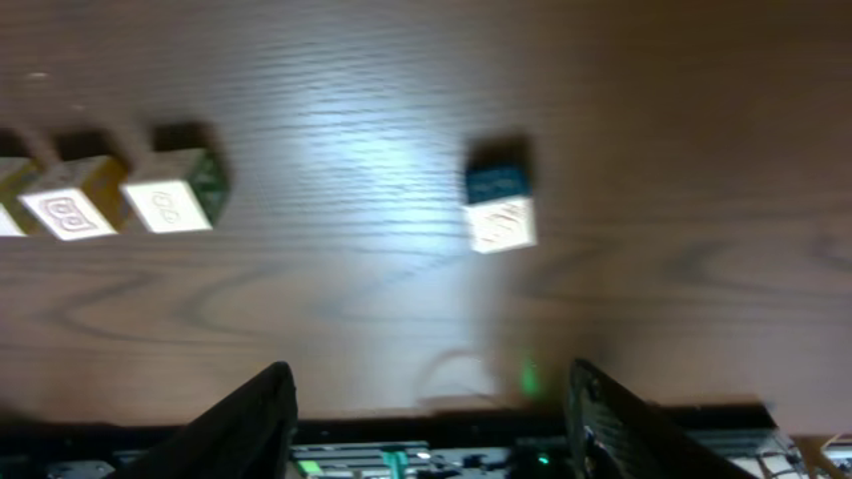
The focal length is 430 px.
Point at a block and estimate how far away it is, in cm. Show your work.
Pixel: (176, 188)
Endpoints: (171, 151), (179, 232)
Size in pixels = sqrt((179 - 171)^2 + (232 - 151)^2) = 81 px
Actual size: about 4.0 cm
Depth = focal length * actual size / size in pixels = 430 * 4.0 / 81 = 21.2 cm
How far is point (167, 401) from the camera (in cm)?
37.8
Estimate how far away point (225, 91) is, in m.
0.20
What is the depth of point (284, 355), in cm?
33.2
